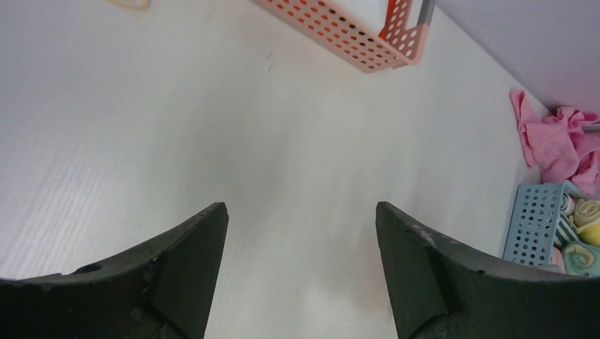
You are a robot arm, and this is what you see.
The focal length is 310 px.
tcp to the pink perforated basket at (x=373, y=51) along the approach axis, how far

Close to 27.9 centimeters.

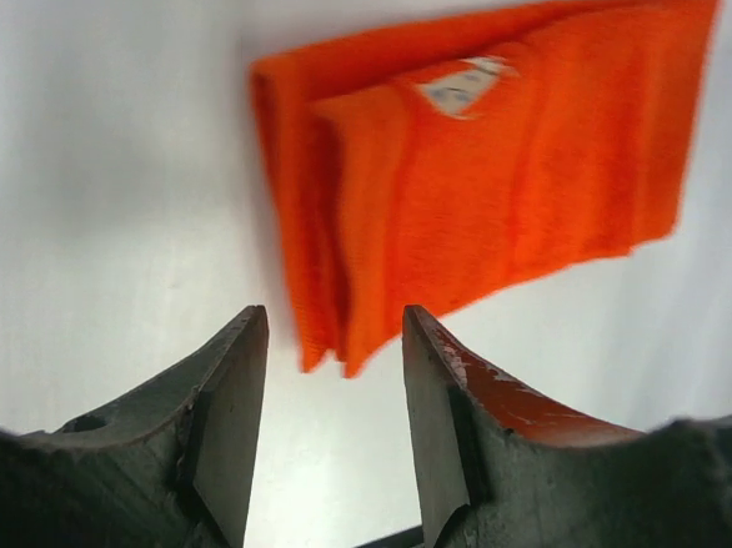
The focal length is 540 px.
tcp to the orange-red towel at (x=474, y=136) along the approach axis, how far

Close to 8.5 centimeters.

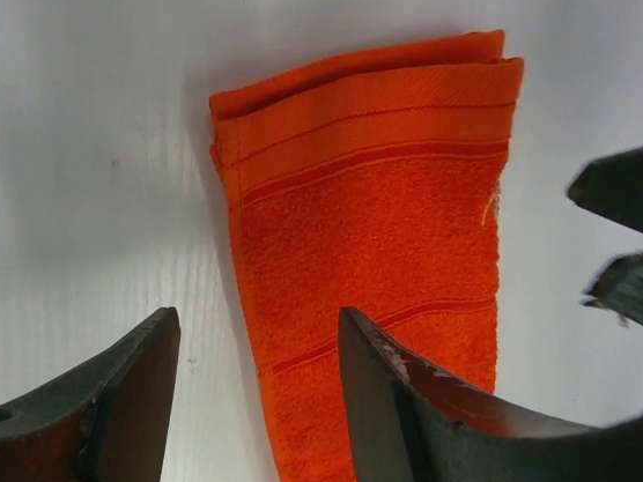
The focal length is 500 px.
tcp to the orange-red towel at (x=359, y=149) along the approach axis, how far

Close to 6.6 centimeters.

